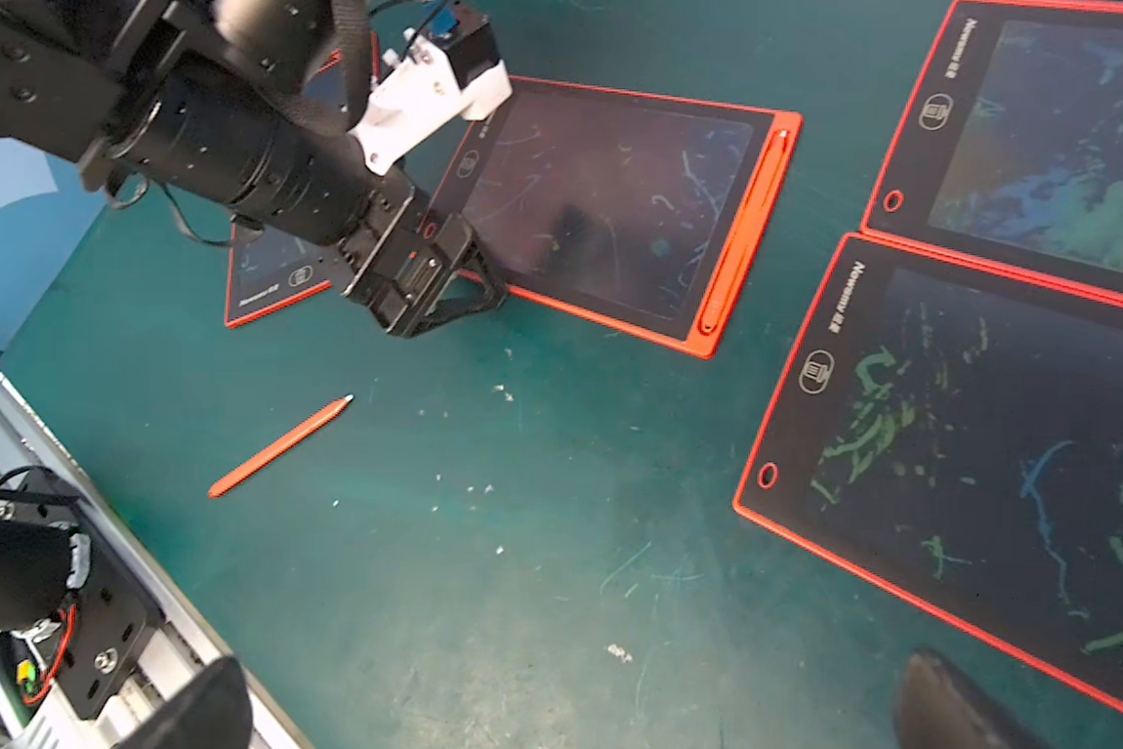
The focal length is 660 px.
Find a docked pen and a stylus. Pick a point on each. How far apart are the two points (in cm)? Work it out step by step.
Docked pen: at (746, 224), depth: about 36.7 cm
Stylus: at (282, 448), depth: about 43.6 cm
Offset across the image: about 31.5 cm
Depth offset = 43.6 - 36.7 = 6.9 cm
Distance = sqrt(offset across the image^2 + depth offset^2) = sqrt(31.5^2 + 6.9^2) = 32.2 cm
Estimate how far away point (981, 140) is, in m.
0.333
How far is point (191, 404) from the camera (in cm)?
48.8
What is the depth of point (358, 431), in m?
0.419
